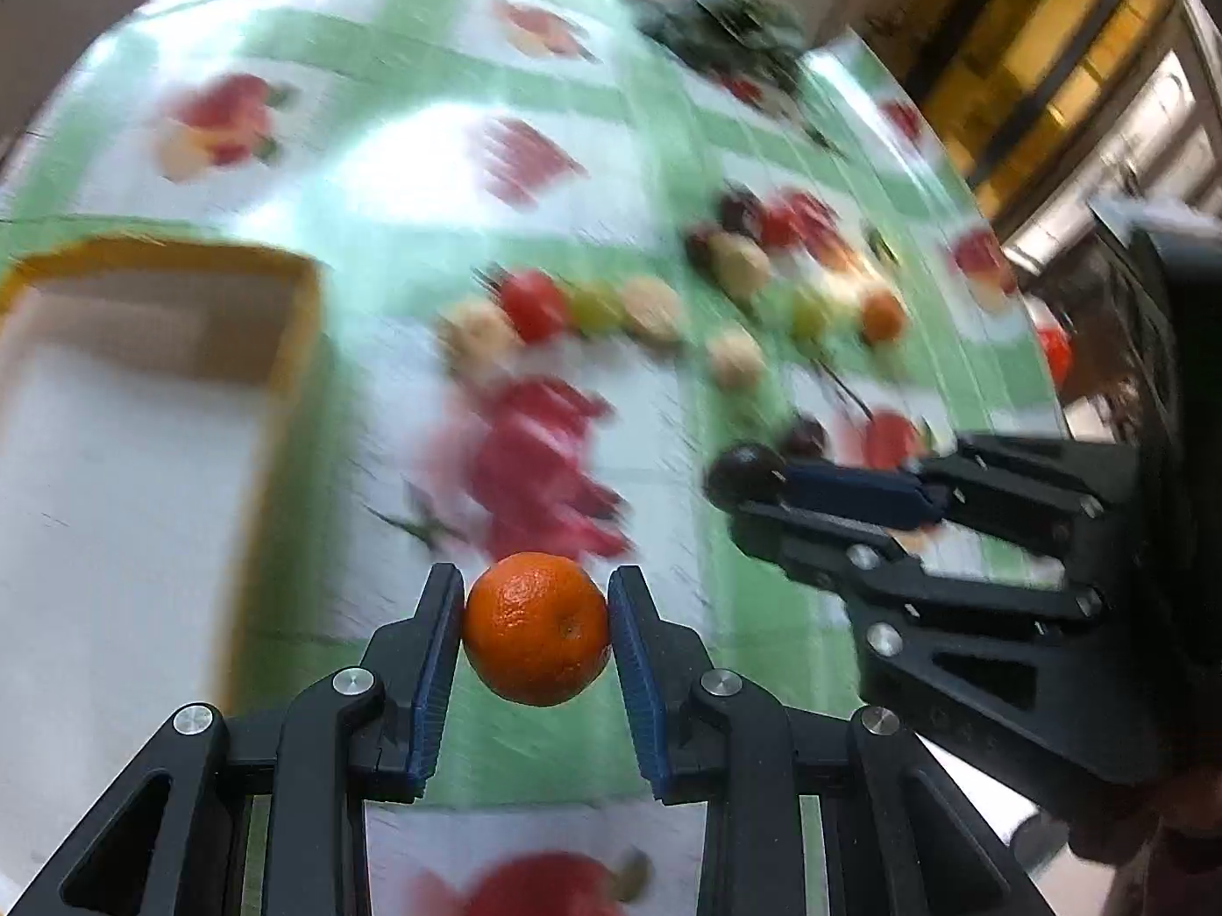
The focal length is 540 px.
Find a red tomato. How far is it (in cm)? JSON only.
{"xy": [528, 294], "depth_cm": 21.3}
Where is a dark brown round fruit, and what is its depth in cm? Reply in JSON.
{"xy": [747, 472], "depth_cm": 15.6}
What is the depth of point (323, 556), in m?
0.181
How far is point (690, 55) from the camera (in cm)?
38.8
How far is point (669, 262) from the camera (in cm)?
27.1
